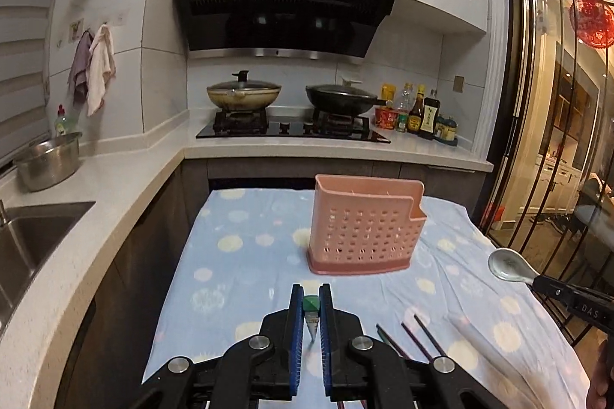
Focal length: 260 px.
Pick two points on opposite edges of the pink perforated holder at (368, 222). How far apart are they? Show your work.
Real size ≈ 15.8 cm
Edges: (364, 274), (370, 177)
Apparent size = √((370 − 364)² + (274 − 177)²) = 97 px
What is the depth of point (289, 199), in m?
0.617
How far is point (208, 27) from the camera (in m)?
0.896
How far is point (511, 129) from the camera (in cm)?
94.8
